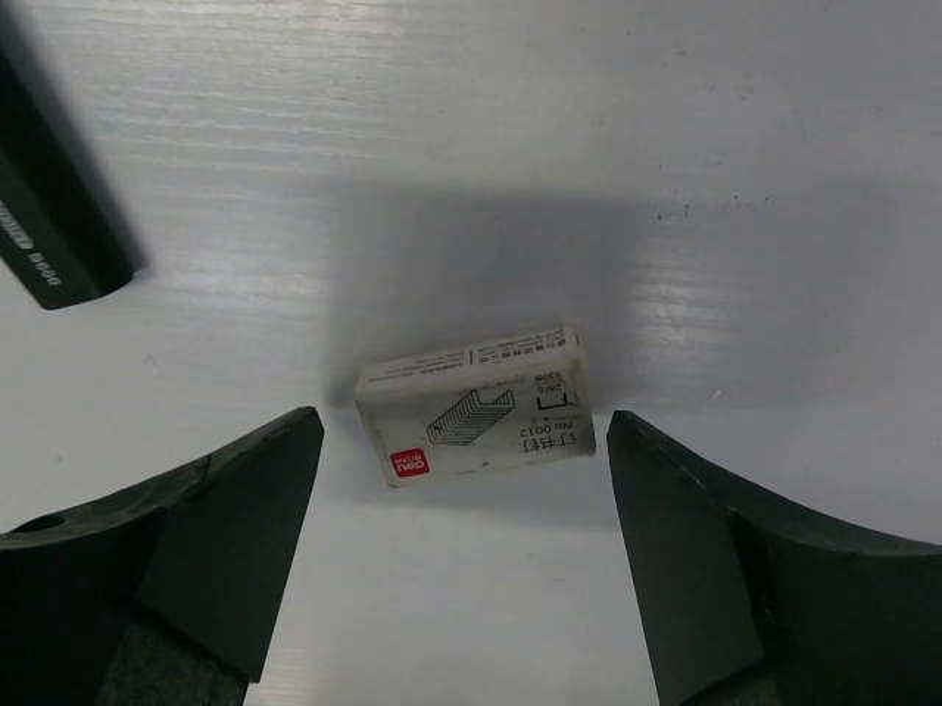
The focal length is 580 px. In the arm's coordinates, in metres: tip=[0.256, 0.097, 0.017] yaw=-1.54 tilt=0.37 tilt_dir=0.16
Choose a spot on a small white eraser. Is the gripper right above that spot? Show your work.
Small white eraser: pixel (498, 405)
Spot straight below the gripper: (461, 423)
Offset right in the image ~ 0.009 m
Offset up in the image ~ 0.012 m
Image right, in the arm's axes = (cos(yaw), sin(yaw)) = (cos(-1.54), sin(-1.54)) = (0.031, -1.000)
Image up, in the arm's axes = (-sin(yaw), cos(yaw)) = (1.000, 0.031)
Move = offset right * image right + offset up * image up = 0.009 * (0.031, -1.000) + 0.012 * (1.000, 0.031) = (0.012, -0.009) m
Target = tip + move = (0.256, 0.097) + (0.012, -0.009) = (0.268, 0.088) m
Length of the move = sqrt(0.012**2 + (-0.009)**2) = 0.015 m
Lined up (within 0.02 m)? 0.015 < 0.02, so yes
